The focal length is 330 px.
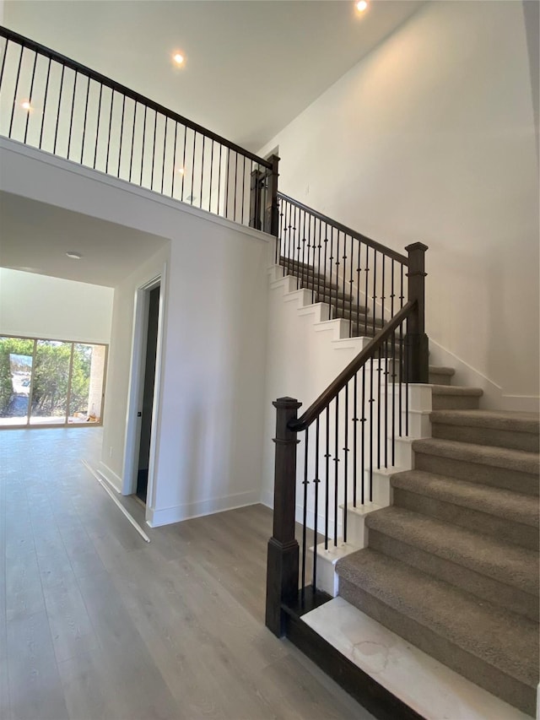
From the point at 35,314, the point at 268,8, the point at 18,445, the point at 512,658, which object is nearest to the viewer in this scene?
the point at 512,658

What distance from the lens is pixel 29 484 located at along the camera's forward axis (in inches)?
161

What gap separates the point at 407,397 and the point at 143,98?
359cm

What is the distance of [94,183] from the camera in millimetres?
2844

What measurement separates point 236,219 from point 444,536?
691 cm

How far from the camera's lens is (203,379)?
344 cm

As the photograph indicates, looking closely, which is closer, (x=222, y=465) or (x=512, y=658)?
(x=512, y=658)

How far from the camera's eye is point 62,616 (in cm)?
188

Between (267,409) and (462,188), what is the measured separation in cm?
314

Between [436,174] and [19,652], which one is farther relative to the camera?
[436,174]

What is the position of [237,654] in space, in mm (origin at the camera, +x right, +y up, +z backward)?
(-161, -1457, -1643)

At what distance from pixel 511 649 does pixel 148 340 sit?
4294 millimetres

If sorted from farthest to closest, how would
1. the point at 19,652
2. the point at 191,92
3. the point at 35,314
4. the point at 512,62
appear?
the point at 35,314
the point at 191,92
the point at 512,62
the point at 19,652

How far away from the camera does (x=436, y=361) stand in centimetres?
359

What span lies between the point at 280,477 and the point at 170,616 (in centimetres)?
103

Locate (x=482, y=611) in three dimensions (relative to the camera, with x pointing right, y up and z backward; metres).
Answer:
(0.94, -1.11, -1.47)

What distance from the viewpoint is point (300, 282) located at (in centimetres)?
387

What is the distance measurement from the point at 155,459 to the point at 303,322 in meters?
2.00

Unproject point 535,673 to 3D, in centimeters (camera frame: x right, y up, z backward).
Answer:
(94, -111, -117)

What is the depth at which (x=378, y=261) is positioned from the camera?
4.23 m

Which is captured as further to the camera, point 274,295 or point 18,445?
point 18,445

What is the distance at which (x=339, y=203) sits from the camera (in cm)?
485

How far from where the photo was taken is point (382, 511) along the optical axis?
2061 millimetres
